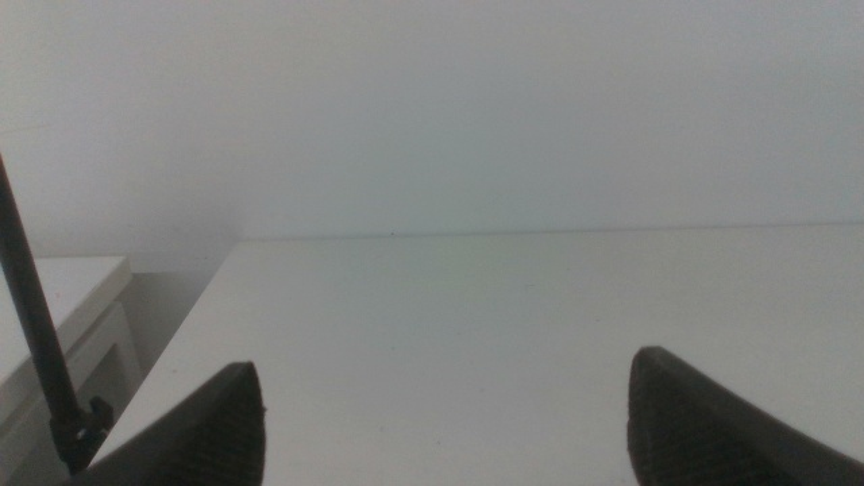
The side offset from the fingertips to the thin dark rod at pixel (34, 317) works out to 29 centimetres left.
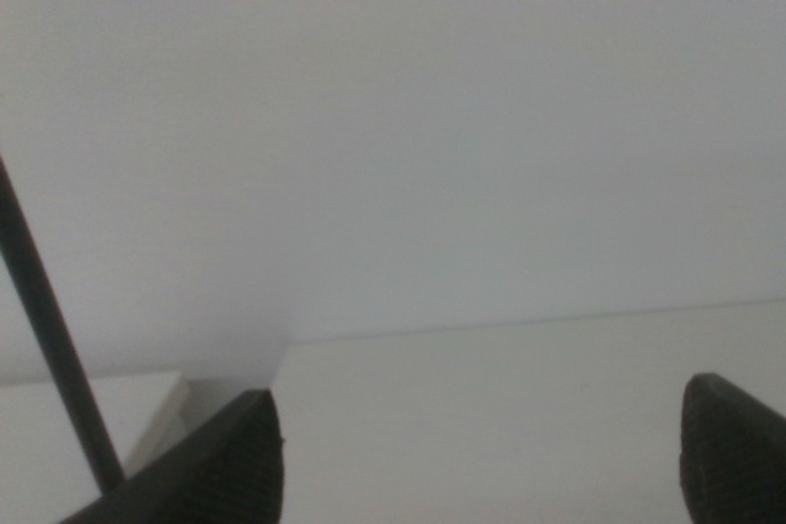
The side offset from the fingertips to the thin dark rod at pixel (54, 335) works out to 28 centimetres left.
